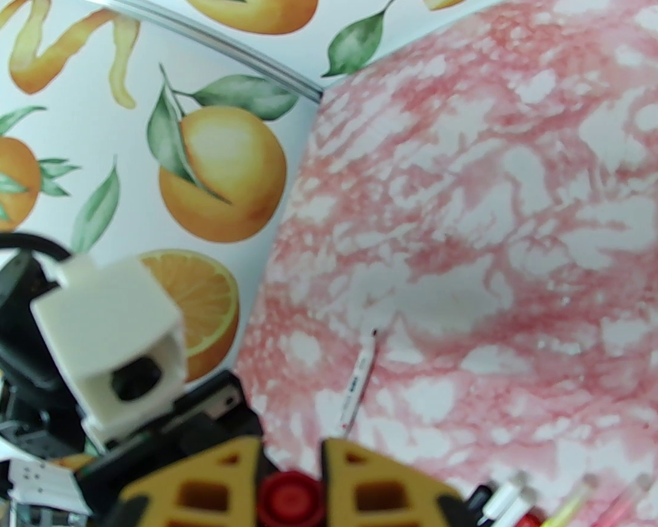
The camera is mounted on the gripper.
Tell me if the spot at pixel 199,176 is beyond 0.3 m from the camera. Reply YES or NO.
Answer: YES
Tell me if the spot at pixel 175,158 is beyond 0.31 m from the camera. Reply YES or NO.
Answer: YES
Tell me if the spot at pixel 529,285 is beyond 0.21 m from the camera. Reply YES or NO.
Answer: YES
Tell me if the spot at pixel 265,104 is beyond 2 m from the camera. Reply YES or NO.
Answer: NO
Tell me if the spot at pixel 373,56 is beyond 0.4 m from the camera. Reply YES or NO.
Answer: YES
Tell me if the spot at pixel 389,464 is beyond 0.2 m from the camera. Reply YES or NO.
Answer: NO
